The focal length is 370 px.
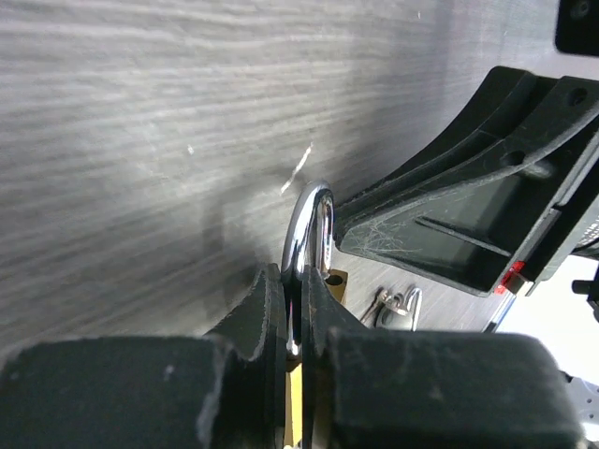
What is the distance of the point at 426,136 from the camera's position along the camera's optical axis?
23.5 centimetres

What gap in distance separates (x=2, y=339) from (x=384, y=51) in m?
0.179

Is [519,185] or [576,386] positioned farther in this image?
[576,386]

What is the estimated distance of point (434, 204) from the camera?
15.4 centimetres

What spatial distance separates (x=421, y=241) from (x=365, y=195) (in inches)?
1.30

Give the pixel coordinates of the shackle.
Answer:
(307, 229)

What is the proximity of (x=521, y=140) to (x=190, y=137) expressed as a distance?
0.421 feet

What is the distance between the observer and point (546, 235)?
166 millimetres

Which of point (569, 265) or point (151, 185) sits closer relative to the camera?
point (151, 185)

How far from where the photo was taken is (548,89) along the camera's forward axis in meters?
0.161

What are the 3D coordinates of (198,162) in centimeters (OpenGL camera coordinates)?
(-3.2, 2.0, -11.5)

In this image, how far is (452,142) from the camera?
0.169 metres

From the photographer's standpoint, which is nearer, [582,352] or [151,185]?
[151,185]

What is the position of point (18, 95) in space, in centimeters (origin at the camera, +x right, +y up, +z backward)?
(-6.0, 2.8, -7.8)

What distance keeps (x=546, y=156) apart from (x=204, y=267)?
0.143m

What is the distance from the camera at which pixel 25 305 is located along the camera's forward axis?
9.0 cm

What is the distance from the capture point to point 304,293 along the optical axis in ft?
0.361

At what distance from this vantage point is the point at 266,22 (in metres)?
0.120
